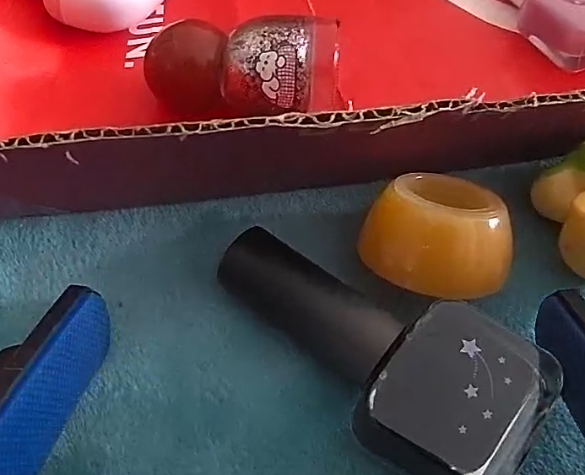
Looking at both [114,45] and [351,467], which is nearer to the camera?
[351,467]

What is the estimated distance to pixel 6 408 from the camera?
7.3 centimetres

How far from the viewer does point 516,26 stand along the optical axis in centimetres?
18.6

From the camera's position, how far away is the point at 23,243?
0.126 metres

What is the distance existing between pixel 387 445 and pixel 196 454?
0.129 ft

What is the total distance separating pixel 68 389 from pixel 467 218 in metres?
0.089

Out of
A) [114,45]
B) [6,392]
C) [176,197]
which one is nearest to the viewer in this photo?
[6,392]

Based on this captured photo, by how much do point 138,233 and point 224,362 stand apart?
4.1cm

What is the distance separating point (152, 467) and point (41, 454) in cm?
2.6

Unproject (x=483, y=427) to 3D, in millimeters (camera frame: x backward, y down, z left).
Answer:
(-89, 37, -35)

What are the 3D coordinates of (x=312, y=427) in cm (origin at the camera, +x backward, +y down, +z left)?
(-10.7, 4.1, -0.4)

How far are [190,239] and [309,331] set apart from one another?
0.135 ft

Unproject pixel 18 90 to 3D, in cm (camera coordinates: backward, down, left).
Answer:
(-14.4, -4.3, 8.8)

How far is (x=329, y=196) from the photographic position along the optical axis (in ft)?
0.458

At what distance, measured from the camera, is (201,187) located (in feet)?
0.412

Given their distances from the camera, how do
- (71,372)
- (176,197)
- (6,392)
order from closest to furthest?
(6,392) < (71,372) < (176,197)

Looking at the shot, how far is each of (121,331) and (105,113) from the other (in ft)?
0.223

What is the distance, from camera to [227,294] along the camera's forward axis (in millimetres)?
123

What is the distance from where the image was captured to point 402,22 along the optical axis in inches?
7.00

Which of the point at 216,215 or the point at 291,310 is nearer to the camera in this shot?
the point at 291,310

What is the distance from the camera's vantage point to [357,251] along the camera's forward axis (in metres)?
0.132

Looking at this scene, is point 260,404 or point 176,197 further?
point 176,197

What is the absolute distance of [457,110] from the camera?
102 mm
